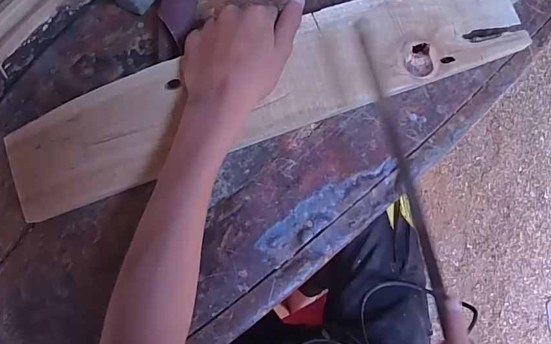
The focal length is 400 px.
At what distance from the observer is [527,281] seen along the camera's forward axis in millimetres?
946

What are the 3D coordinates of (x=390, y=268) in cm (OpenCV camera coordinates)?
(14.1, 12.3, 47.9)

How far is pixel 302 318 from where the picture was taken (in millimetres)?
553

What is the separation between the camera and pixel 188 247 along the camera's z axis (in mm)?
255

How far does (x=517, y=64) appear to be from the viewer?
12.83 inches

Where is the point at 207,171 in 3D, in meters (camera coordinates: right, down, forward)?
(-0.045, 0.000, 0.263)

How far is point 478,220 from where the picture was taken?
0.992 m

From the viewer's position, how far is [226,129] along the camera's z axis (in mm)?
269

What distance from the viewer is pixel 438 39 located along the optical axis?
30.9 centimetres

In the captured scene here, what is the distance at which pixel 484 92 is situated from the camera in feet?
1.060

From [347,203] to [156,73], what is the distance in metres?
0.188

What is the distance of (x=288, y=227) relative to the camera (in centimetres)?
31.6

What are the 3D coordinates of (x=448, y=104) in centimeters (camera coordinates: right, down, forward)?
(15.0, -5.8, 32.3)

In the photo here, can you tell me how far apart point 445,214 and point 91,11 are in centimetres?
95.1
